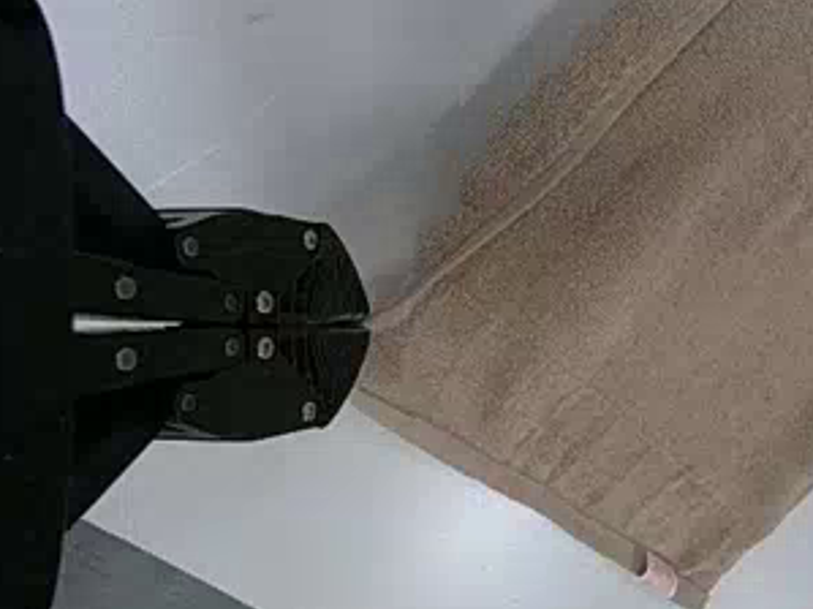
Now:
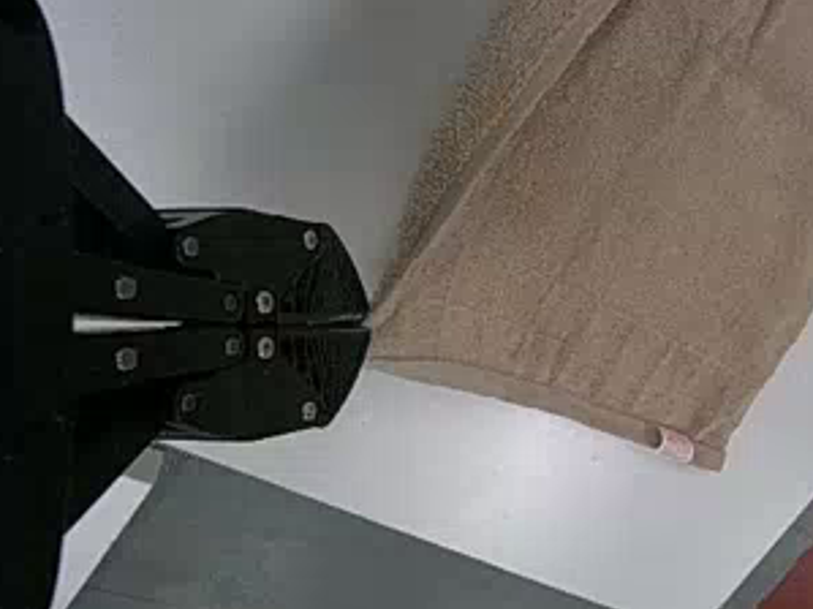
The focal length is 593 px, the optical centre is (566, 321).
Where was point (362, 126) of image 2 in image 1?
[330, 210]
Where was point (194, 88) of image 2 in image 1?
[154, 141]
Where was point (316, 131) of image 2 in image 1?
[278, 207]
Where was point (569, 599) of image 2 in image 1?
out of view
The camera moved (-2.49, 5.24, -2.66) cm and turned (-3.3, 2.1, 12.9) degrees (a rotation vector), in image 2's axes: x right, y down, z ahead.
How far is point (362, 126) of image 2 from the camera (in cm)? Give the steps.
Same point in image 1: (330, 210)
Lens distortion: small
Without the rotation = (330, 210) rotated by (3.3, -2.1, -12.9) degrees = (279, 232)
Disparity in y = 232 - 126 = 106 px
Pixels from centre = 232 - 321 = -89 px
Depth = (focal length * move down - pixels from centre * move ahead) / disparity = (593 * 5.24 - (-89) * (-2.66)) / 106 = (3107.32 - 236.74) / 106 = 2870.58 / 106 = 27.1 cm
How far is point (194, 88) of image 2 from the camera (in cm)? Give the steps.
Same point in image 1: (154, 141)
Lens distortion: small
Without the rotation = (154, 141) rotated by (3.3, -2.1, -12.9) degrees = (79, 202)
Disparity in x = 79 - 194 = -115 px
Pixels from centre = 79 - 566 = -487 px
Depth = (focal length * move right - pixels from centre * move ahead) / disparity = (593 * (-2.49) - (-487) * (-2.66)) / (-115) = (-1476.57 - 1295.42) / (-115) = -2771.99 / (-115) = 24.1 cm
